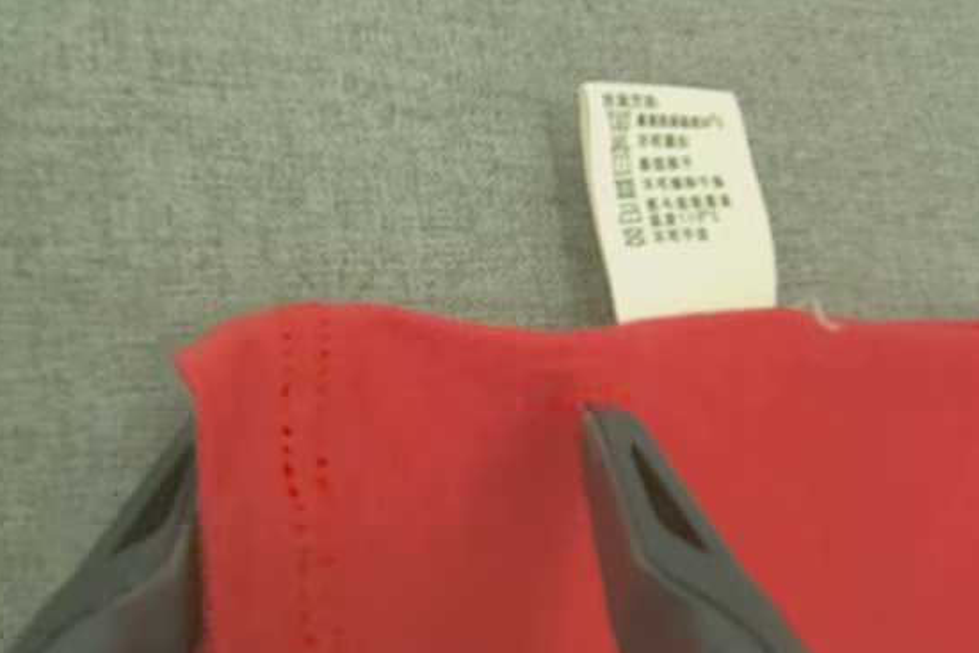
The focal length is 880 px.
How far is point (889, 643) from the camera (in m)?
0.116
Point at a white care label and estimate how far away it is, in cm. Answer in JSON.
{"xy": [680, 200], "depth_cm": 11.6}
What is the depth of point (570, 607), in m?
0.103
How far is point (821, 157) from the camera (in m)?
0.127
